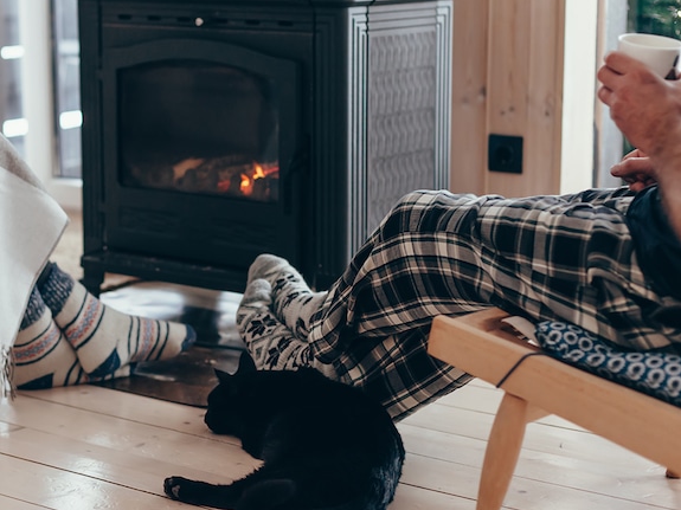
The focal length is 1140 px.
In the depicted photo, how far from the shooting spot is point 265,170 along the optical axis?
7.78ft

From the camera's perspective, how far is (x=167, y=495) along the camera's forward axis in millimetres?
1687

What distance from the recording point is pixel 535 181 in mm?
2704

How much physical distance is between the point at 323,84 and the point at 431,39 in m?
0.35

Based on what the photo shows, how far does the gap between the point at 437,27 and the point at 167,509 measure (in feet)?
4.15

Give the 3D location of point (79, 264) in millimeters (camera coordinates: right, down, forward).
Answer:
(-631, 23, 2722)

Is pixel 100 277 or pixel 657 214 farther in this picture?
pixel 100 277

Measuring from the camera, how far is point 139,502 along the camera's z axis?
1681mm

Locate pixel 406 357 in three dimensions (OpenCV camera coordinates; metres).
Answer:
(0.10, 0.16, 1.73)

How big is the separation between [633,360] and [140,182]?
147 centimetres

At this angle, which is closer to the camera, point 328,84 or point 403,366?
point 403,366

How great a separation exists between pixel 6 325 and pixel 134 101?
74 cm

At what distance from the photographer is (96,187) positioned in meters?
2.57

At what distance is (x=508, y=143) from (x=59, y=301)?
116cm

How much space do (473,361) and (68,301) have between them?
3.30 ft

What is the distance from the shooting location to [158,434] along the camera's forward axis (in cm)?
194

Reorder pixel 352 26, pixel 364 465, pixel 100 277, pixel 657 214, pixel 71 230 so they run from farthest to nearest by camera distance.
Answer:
pixel 71 230 > pixel 100 277 > pixel 352 26 > pixel 364 465 > pixel 657 214

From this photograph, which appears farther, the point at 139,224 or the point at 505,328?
the point at 139,224

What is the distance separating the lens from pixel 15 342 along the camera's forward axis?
209 cm

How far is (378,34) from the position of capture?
7.46ft

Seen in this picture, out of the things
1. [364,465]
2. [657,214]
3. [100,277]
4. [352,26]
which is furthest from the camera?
[100,277]

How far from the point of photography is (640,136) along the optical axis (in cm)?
131

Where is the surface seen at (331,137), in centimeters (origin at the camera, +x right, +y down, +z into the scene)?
(-2, -23, 225)
